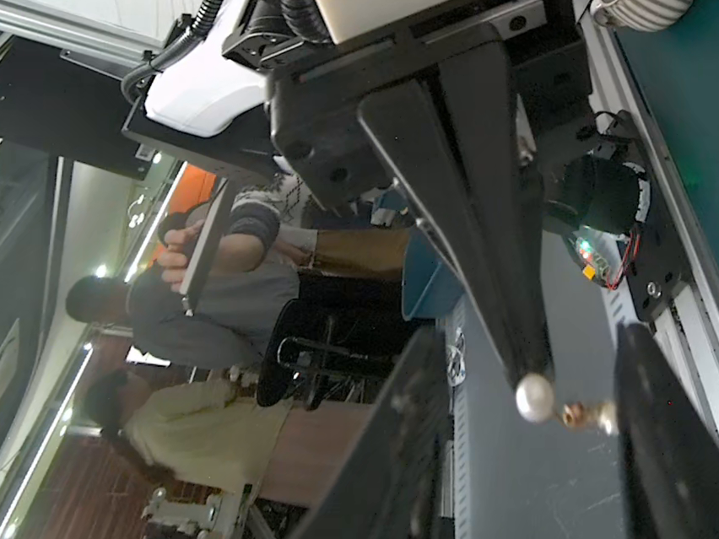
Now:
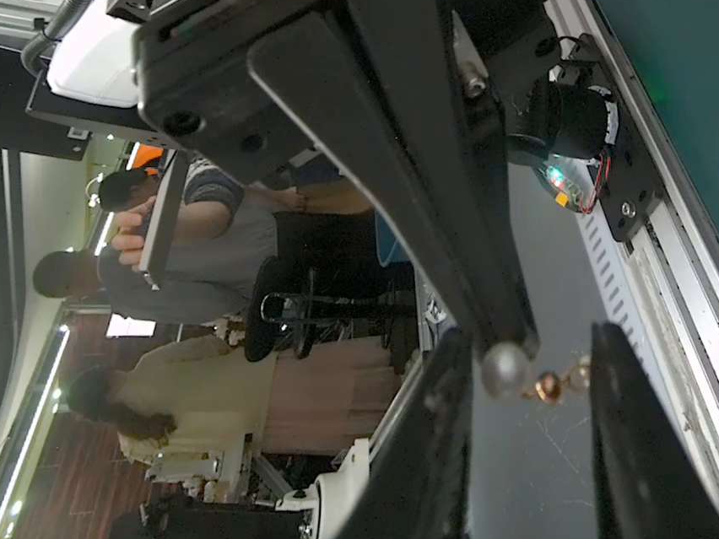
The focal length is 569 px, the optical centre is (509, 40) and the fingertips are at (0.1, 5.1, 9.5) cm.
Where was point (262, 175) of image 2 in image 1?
[339, 208]
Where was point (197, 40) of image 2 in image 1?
[320, 88]
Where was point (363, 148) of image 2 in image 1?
[437, 191]
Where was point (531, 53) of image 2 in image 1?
[573, 136]
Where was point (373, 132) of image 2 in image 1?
[447, 181]
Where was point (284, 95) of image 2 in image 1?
[382, 140]
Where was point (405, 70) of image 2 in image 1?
[477, 135]
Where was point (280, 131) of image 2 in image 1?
[363, 169]
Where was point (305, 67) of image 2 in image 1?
[401, 121]
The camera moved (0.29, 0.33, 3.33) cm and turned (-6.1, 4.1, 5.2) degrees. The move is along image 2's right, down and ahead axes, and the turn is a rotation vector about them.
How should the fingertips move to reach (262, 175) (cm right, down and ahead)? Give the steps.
Same point in image 1: (339, 208)
Lens distortion: small
Corrected for the turn = (339, 208) rotated by (6.1, -4.1, -5.2) degrees = (312, 163)
Shift in x = 312 − 262 = 50 px
Pixels from centre = 312 − 509 = -197 px
Depth = (focal length × move right − pixels from centre × move ahead) ÷ shift = (569 × 0.29 − (-197) × 3.33) ÷ 50 = (165.01 − (-656.01)) ÷ 50 = 821.02 ÷ 50 = 16.4 cm
Right of the camera ≈ -7.2 cm
Down from the camera ≈ 3.7 cm
Offset = (right, down, depth) − fingertips = (-7.2, 3.7, 16.4) − (0.1, 5.1, 9.5) = (-7.3, -1.4, 6.9) cm
Would closing now pinch that exact spot? no
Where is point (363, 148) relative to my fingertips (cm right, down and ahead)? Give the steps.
Same point in image 1: (437, 191)
Lens distortion: small
Corrected for the turn = (437, 191) rotated by (6.1, -4.1, -5.2) degrees = (409, 137)
Shift in x = 409 − 363 = 46 px
Pixels from centre = 409 − 509 = -100 px
Depth = (focal length × move right − pixels from centre × move ahead) ÷ shift = (569 × 0.29 − (-100) × 3.33) ÷ 46 = (165.01 − (-333)) ÷ 46 = 498.01 ÷ 46 = 10.8 cm
Right of the camera ≈ -2.8 cm
Down from the camera ≈ 1.9 cm
Offset = (right, down, depth) − fingertips = (-2.8, 1.9, 10.8) − (0.1, 5.1, 9.5) = (-2.9, -3.2, 1.3) cm
Would closing now pinch that exact spot? no
